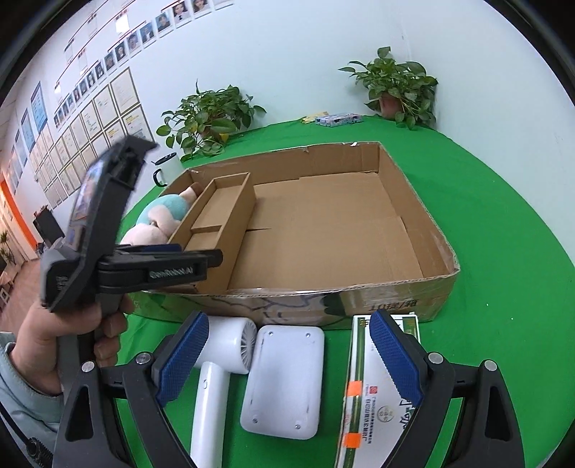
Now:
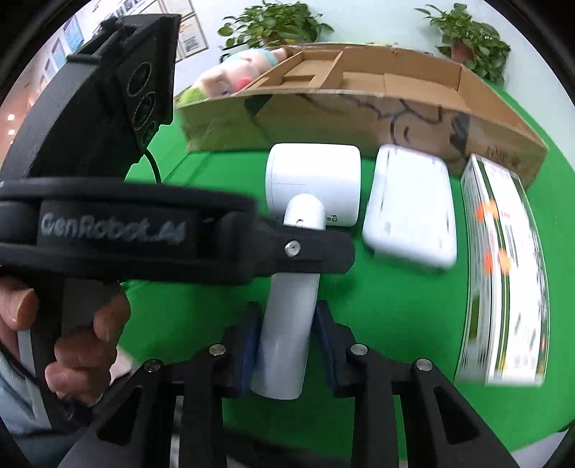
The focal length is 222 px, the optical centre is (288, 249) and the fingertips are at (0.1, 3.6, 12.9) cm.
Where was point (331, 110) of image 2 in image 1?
[212, 306]
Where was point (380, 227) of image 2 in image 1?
[249, 418]
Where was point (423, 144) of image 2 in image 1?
[301, 319]
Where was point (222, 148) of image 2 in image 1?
[150, 318]
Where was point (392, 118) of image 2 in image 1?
[263, 309]
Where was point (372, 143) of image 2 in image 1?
[258, 320]
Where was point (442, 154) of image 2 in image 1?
[322, 322]
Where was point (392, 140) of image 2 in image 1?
[271, 320]
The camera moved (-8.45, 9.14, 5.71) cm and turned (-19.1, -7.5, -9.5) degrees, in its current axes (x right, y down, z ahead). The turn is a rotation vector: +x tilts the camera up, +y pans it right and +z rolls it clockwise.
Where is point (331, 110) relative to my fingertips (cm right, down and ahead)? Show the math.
Match in image 1: (212, 306)
Lens distortion: too large to triangulate
Depth by eye ≈ 15.7 cm
Right of the camera ≈ 3.7 cm
Down from the camera ≈ -11.6 cm
From the fingertips = (right, down, depth) - fingertips = (3.7, -11.6, 15.7) - (0.1, 3.6, 12.9) = (3.6, -15.2, 2.8) cm
Is that point where the fingertips would close? no
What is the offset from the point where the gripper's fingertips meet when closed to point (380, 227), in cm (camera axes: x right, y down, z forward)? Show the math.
Match in image 1: (249, 418)
Lens distortion: too large to triangulate
Depth by eye ≈ 12.8 cm
Right of the camera ≈ 5.7 cm
Down from the camera ≈ -1.4 cm
From the fingertips = (right, down, depth) - fingertips = (5.7, -1.4, 12.8) - (0.1, 3.6, 12.9) = (5.6, -5.0, -0.1) cm
Is that point where the fingertips would close? no
